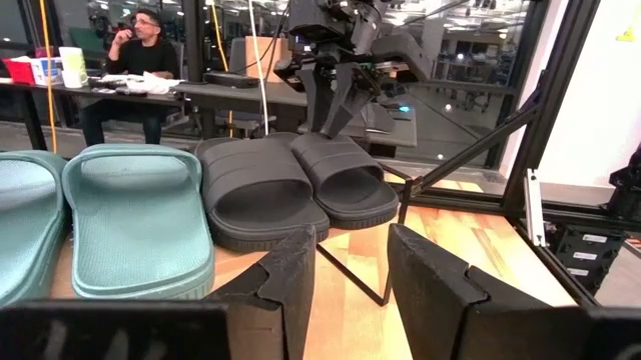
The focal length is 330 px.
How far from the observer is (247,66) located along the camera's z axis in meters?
1.179

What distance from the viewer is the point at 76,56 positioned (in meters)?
1.925

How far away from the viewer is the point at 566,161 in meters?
2.880

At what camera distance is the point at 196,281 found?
0.186 metres

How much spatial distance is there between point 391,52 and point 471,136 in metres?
3.492

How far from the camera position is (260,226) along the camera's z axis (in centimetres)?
24.6

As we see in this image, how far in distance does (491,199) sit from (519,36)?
10.330 feet

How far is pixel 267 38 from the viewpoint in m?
1.206

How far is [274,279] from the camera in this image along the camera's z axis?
0.068 m

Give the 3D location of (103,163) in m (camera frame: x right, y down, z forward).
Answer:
(-0.186, -0.017, 0.272)

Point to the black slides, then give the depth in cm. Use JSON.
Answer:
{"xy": [299, 185], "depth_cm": 28.6}

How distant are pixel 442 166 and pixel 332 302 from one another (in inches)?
15.62

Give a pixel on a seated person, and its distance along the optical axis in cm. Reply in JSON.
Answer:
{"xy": [135, 60], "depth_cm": 228.5}

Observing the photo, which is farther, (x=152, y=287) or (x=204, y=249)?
(x=204, y=249)

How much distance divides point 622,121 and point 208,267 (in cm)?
361.3

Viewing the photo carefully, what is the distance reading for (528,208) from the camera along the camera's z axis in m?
0.639

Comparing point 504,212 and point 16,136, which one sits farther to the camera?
point 16,136

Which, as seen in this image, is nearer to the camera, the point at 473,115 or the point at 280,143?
the point at 280,143

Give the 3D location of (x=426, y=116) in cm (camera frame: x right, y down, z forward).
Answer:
(108.5, -70.7, 342.2)
